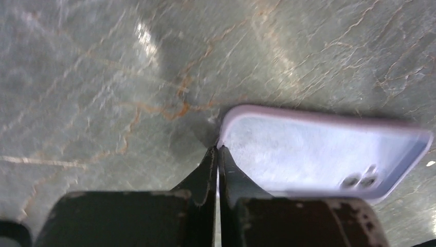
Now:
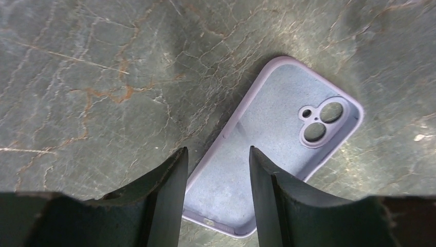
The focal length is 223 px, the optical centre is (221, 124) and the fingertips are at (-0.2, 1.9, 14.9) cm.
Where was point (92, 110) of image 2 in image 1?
[139, 125]
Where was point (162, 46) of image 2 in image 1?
[232, 67]
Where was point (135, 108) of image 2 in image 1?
[187, 126]
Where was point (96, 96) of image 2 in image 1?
[147, 112]
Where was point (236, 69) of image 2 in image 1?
[297, 96]
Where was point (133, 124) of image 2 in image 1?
[180, 141]
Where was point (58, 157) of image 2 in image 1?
[86, 170]
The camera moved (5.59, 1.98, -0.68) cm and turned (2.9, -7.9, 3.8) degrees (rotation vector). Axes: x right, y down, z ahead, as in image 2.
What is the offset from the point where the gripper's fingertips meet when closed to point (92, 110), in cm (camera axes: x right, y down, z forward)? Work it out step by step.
Match in image 1: (139, 125)
Lens distortion: small
With the camera's turn undone = (139, 125) rotated by (-2.9, 7.9, -3.8) degrees = (173, 140)
Disparity in x = 173 - 92 = 81 px
Pixels from centre = 173 - 221 = -48 px
Depth = (focal length * move right - pixels from centre * move ahead) / disparity = (223 * 5.59 - (-48) * (-0.68)) / 81 = (1246.57 - 32.64) / 81 = 1213.93 / 81 = 15.0 cm
Right of the camera = (x - centre x) * depth / focal length = (92 - 221) * 15.0 / 223 = -8.7 cm
Down from the camera = (y - centre y) * depth / focal length = (110 - 124) * 15.0 / 223 = -0.9 cm
From the fingertips = (right, down, depth) - fingertips = (-8.7, -0.9, 15.0) - (-0.2, 1.9, 14.9) = (-8.5, -2.8, 0.1) cm
Between the fingers? no
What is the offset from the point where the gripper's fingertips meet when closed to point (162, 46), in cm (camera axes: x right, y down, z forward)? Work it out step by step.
Match in image 1: (232, 67)
Lens distortion: small
With the camera's turn undone = (232, 67) rotated by (-2.9, 7.9, -3.8) degrees = (259, 76)
Disparity in x = 259 - 162 = 97 px
Pixels from centre = 259 - 221 = 38 px
Depth = (focal length * move right - pixels from centre * move ahead) / disparity = (223 * 5.59 - 38 * (-0.68)) / 97 = (1246.57 - (-25.84)) / 97 = 1272.41 / 97 = 13.1 cm
Right of the camera = (x - centre x) * depth / focal length = (162 - 221) * 13.1 / 223 = -3.5 cm
Down from the camera = (y - centre y) * depth / focal length = (46 - 124) * 13.1 / 223 = -4.6 cm
From the fingertips = (right, down, depth) - fingertips = (-3.5, -4.6, 13.1) - (-0.2, 1.9, 14.9) = (-3.3, -6.5, -1.8) cm
Between the fingers? no
